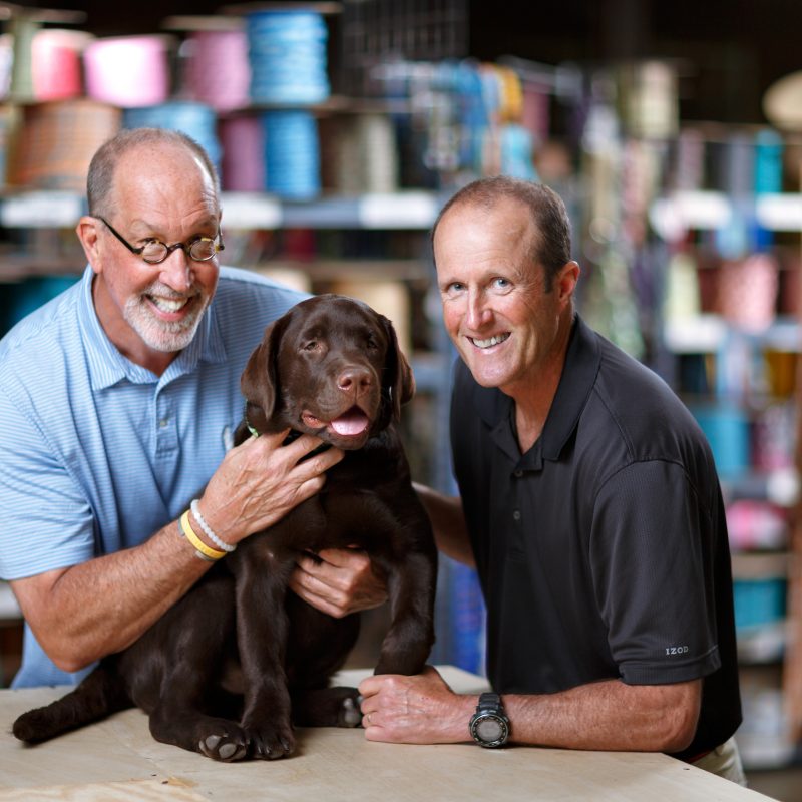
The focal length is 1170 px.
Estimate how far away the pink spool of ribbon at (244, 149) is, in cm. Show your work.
Edges: (239, 115), (244, 192)
Physical span ≈ 28.6 cm
Apparent span = sqrt((244 - 239)^2 + (192 - 115)^2) = 77 px
Depth = focal length * physical span / apparent span = 1170 * 28.6 / 77 = 434.6 cm
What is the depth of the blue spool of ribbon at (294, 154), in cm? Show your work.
Edges: (289, 110), (293, 199)
Physical span ≈ 32.8 cm
Apparent span = sqrt((293 - 289)^2 + (199 - 110)^2) = 89 px
Depth = focal length * physical span / apparent span = 1170 * 32.8 / 89 = 431.2 cm
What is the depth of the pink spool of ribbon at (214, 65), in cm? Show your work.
Edges: (217, 31), (217, 111)
Physical span ≈ 29.6 cm
Apparent span = 111 - 31 = 80 px
Depth = focal length * physical span / apparent span = 1170 * 29.6 / 80 = 432.9 cm
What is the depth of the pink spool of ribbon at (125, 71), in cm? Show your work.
Edges: (84, 71), (168, 71)
Physical span ≈ 30.1 cm
Apparent span = 168 - 84 = 84 px
Depth = focal length * physical span / apparent span = 1170 * 30.1 / 84 = 419.2 cm
